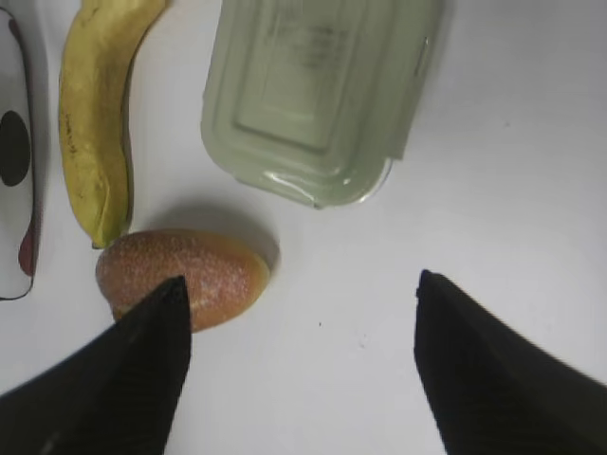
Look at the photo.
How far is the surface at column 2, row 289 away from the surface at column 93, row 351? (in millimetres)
336 millimeters
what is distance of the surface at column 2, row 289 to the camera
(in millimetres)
357 millimeters
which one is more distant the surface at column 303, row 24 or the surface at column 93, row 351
The surface at column 303, row 24
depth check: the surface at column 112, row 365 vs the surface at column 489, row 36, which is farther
The surface at column 489, row 36
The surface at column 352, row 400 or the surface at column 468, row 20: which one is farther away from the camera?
The surface at column 352, row 400
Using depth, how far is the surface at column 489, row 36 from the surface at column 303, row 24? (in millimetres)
94 millimeters
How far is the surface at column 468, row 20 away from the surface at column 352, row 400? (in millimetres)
216 millimeters
